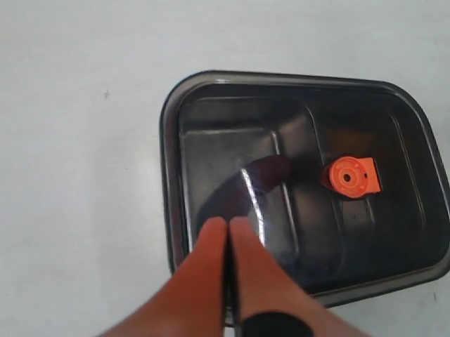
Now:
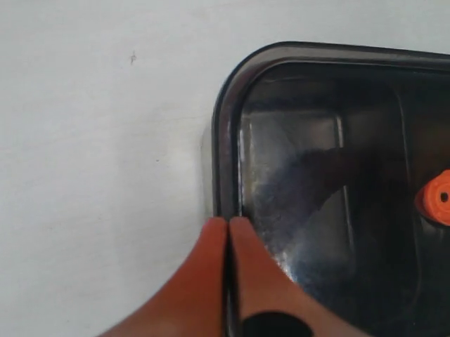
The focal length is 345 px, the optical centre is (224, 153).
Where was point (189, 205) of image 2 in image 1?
[154, 203]
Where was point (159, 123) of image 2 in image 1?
[128, 141]
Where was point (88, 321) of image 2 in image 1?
[73, 298]
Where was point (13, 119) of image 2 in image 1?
[14, 140]
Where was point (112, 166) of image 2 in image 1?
[91, 174]
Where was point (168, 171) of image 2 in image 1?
[136, 177]
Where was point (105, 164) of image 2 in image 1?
[85, 173]
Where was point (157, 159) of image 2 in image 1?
[127, 168]
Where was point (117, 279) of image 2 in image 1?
[96, 263]
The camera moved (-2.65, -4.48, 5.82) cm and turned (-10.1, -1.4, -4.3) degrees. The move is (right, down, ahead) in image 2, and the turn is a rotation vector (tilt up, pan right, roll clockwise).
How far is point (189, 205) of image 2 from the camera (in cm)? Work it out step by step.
In image 1: (154, 203)
Lens distortion: small
With the camera's turn undone = (154, 203) rotated by (10.1, 1.4, 4.3) degrees = (162, 137)
Parallax in y = 137 - 205 = -68 px
Pixels from centre = 137 - 153 = -16 px
Depth = (focal length * move down - pixels from centre * move ahead) / parallax = (345 * (-4.48) - (-16) * 5.82) / (-68) = (-1545.6 - (-93.12)) / (-68) = -1452.48 / (-68) = 21.4 cm
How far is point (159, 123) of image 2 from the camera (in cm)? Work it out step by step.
In image 1: (128, 141)
Lens distortion: small
With the camera's turn undone = (128, 141) rotated by (10.1, 1.4, 4.3) degrees = (138, 72)
Parallax in y = 72 - 123 = -51 px
Pixels from centre = 72 - 153 = -81 px
Depth = (focal length * move down - pixels from centre * move ahead) / parallax = (345 * (-4.48) - (-81) * 5.82) / (-51) = (-1545.6 - (-471.42)) / (-51) = -1074.18 / (-51) = 21.1 cm
